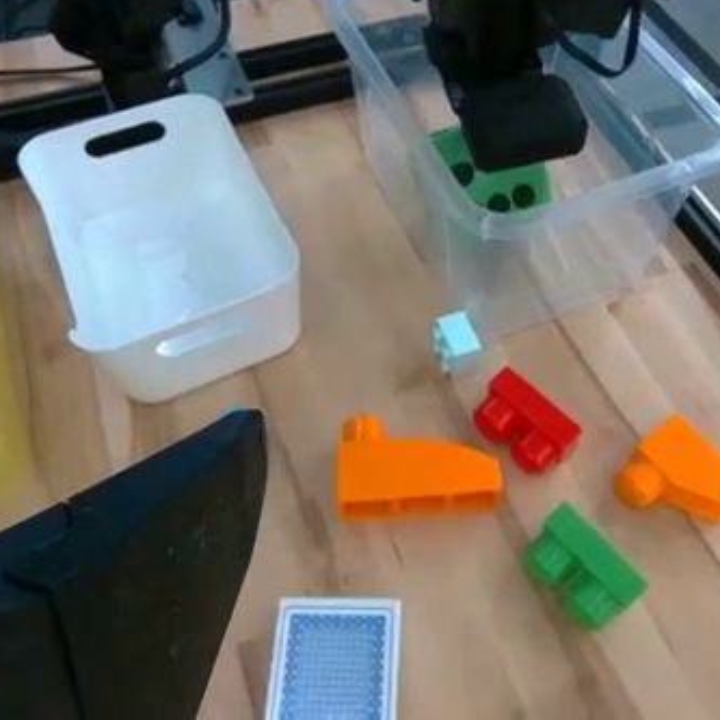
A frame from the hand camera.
**Suppose something hits the blue card at 336,662 on the side next to the green block at 576,561. Does the blue card at 336,662 move left or right in the image?
Options: left | right**
left

**Suppose the red block at 517,418 was accidentally set down in the blue card at 336,662's spot. To return it, should it go left or right in this view?
Options: right | left**
right

**Imagine looking back at the camera from the far side of the scene. Would the red block at 517,418 be on your right or left compared to the orange block at 677,470?
Options: right | left**
right

**Should the camera swing left or right to bring the green block at 576,561 toward the centre of the view?
Options: left | right**
right

**Which border of the image, right or left, is nearer to the orange block at 677,470?
Options: right | left**
right

